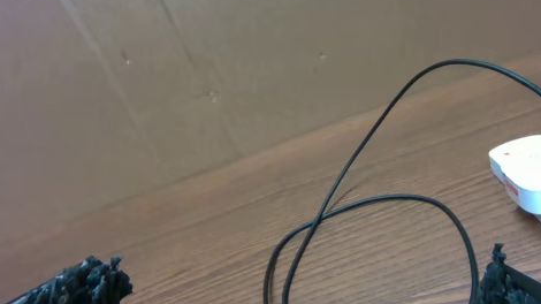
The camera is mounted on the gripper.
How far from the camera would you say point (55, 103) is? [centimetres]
65.5 centimetres
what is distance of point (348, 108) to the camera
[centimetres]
61.7 centimetres
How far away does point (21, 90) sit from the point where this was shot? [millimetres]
650 millimetres
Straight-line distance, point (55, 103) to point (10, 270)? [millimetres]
292 millimetres
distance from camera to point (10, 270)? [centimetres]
66.8 centimetres
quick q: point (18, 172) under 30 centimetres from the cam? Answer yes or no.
No
